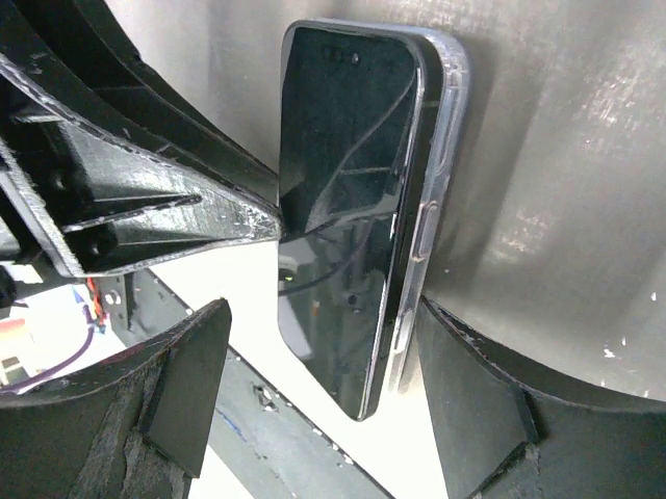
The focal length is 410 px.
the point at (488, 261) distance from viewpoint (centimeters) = 14
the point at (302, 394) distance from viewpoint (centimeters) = 23
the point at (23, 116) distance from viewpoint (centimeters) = 12
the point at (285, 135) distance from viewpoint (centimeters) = 15
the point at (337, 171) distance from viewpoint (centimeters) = 14
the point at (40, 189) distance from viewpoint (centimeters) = 13
